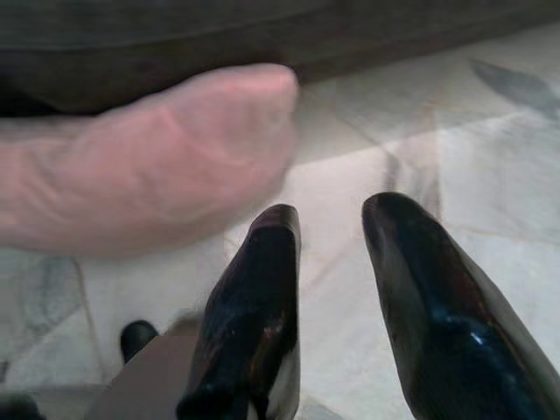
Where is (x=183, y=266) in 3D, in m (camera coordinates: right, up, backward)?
(-0.171, -0.107, -0.633)

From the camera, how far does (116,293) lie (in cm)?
63.0

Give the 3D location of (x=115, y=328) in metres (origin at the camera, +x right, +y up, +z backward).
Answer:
(-0.290, -0.216, -0.623)

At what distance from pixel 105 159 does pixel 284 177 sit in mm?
357

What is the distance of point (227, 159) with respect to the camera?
375 mm

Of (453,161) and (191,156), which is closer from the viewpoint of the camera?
(191,156)

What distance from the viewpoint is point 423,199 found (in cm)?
67.2

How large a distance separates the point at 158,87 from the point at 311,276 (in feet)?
1.34

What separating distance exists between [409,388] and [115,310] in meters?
0.66

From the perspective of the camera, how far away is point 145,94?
0.37m

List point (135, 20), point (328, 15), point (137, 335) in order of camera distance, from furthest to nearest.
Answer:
point (137, 335) > point (328, 15) > point (135, 20)

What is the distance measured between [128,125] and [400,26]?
0.32m

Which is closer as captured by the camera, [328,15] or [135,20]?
[135,20]

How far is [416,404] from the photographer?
6.6cm

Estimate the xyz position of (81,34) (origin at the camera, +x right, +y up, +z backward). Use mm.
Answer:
(-157, 136, -281)

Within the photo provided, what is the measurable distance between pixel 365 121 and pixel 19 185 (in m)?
0.56

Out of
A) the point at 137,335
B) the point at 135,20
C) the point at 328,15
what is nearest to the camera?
the point at 135,20

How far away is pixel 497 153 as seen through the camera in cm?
69.9

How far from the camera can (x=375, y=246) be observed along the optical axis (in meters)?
0.09

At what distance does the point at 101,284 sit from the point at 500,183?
0.77 m

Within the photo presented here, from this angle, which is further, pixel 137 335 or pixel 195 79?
pixel 137 335

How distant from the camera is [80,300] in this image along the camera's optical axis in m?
0.63

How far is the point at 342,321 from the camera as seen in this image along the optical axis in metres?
0.63
